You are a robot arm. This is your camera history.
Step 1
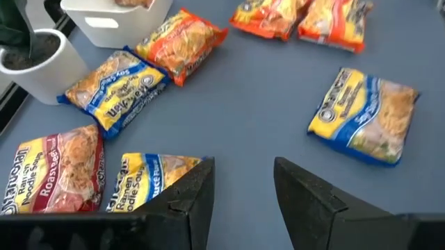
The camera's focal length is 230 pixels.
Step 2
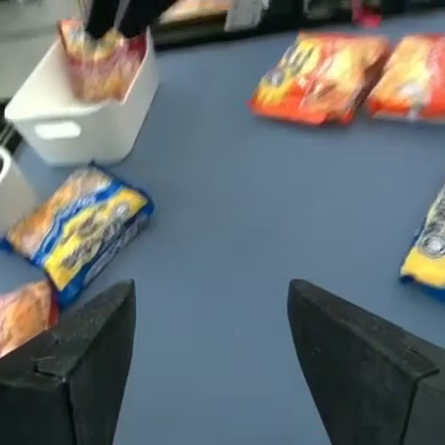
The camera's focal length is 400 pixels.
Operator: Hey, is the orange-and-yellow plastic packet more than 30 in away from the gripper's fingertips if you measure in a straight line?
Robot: No.
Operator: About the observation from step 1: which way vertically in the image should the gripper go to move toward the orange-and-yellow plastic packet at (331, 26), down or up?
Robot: up
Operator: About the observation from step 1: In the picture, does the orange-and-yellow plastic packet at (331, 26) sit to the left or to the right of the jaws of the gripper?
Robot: right
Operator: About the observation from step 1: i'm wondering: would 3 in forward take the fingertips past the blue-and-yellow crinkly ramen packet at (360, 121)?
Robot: No.
